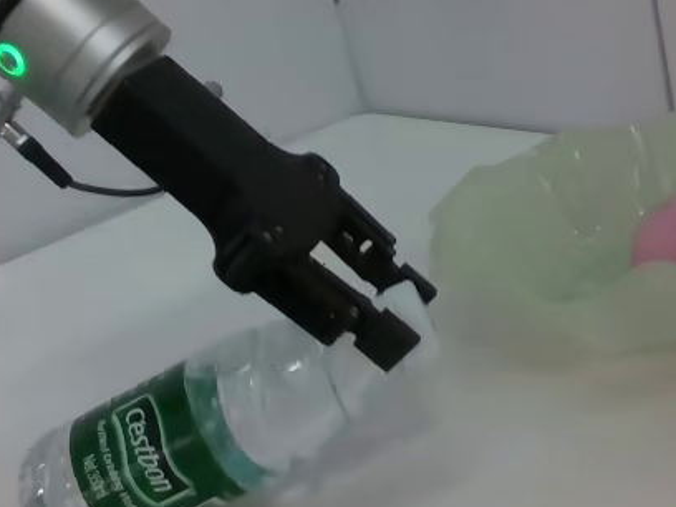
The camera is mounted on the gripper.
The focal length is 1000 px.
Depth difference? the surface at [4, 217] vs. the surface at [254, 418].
around 501 millimetres
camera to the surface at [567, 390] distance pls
around 460 millimetres
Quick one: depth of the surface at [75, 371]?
around 625 millimetres
